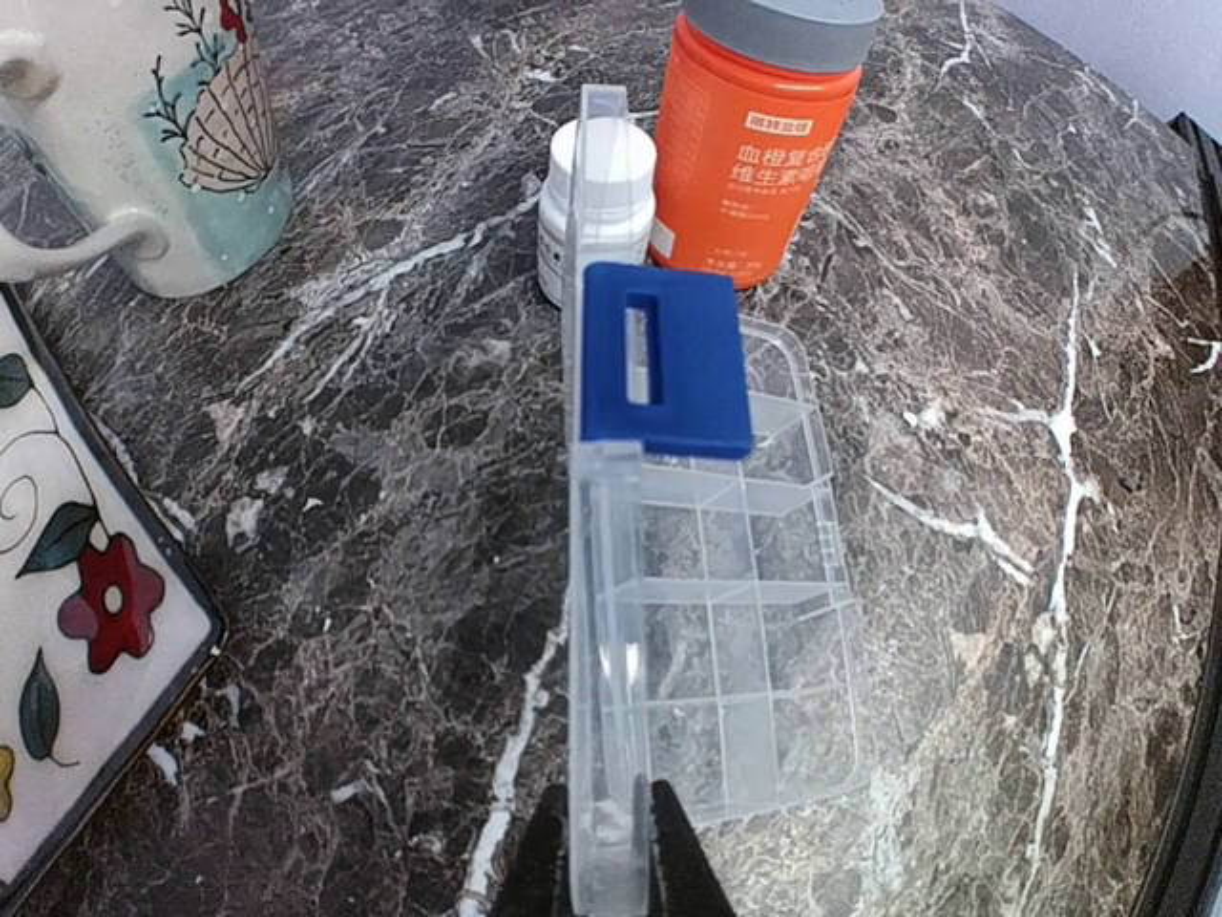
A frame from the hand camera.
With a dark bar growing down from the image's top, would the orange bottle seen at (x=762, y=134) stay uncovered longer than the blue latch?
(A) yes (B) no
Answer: B
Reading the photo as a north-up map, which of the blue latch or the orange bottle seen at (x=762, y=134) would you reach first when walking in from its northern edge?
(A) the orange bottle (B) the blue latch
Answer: A
